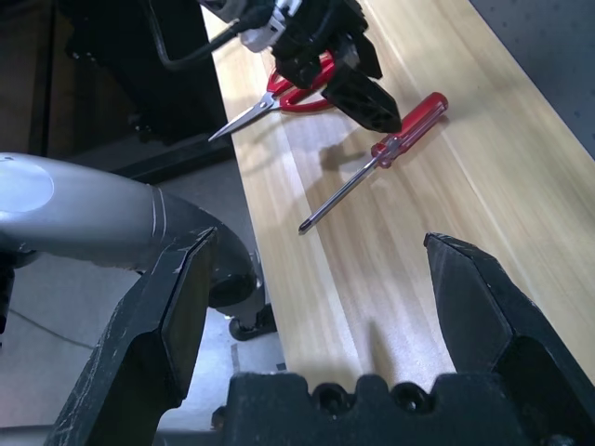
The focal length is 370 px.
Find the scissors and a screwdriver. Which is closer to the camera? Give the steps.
Scissors: pixel (282, 97), depth ~ 38.5 cm
Screwdriver: pixel (432, 107), depth ~ 33.0 cm
Depths: 33.0 < 38.5
Closer to the camera: screwdriver
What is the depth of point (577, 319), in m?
0.252
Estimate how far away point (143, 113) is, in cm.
104.4
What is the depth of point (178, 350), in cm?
8.4
